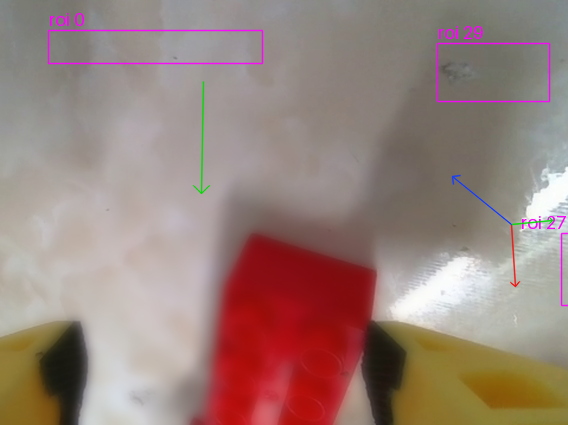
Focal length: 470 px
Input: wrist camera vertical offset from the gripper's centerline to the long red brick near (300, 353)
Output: Down by 5 mm.
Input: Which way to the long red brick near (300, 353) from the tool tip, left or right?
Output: Right.
